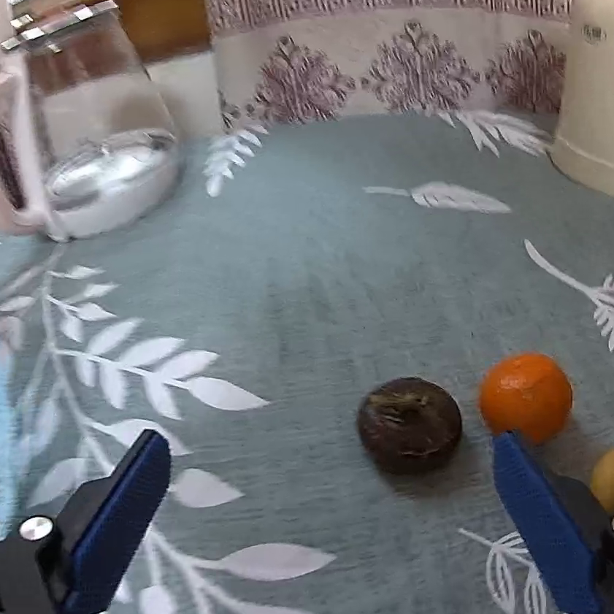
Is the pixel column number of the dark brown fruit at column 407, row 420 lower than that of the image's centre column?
no
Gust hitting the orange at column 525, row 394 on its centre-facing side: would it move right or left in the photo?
right
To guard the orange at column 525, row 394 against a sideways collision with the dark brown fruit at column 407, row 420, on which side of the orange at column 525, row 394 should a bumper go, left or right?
left
